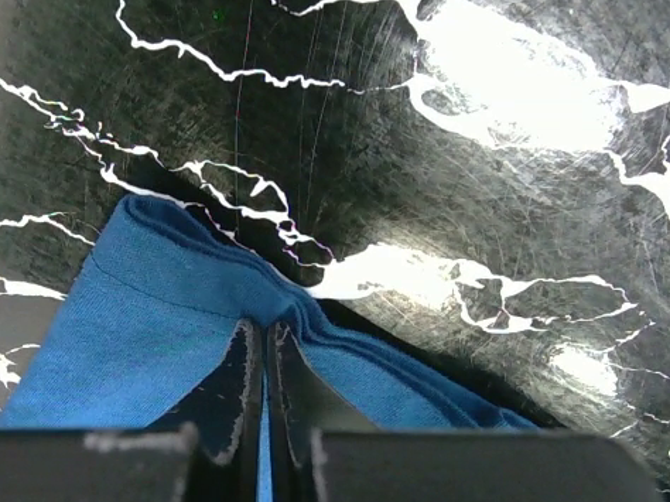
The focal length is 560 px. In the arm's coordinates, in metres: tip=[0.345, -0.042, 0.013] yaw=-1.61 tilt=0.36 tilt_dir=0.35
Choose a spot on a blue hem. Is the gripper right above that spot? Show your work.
Blue hem: pixel (181, 272)
Going straight down, the gripper lands at: (267, 322)
Offset right in the image ≈ -0.020 m
Offset up in the image ≈ 0.021 m
Image right, in the arm's axes = (cos(yaw), sin(yaw)) = (cos(-1.61), sin(-1.61)) = (-0.039, -0.999)
Image up, in the arm's axes = (-sin(yaw), cos(yaw)) = (0.999, -0.039)
Move = offset right · image right + offset up · image up = -0.020 · (-0.039, -0.999) + 0.021 · (0.999, -0.039) = (0.022, 0.019) m
Target = tip + move = (0.345, -0.042) + (0.022, 0.019) = (0.367, -0.023) m
Distance to move = √(0.022² + 0.019²) = 0.029 m
Lined up (within 0.02 m)? 0.029 ≥ 0.02, so no
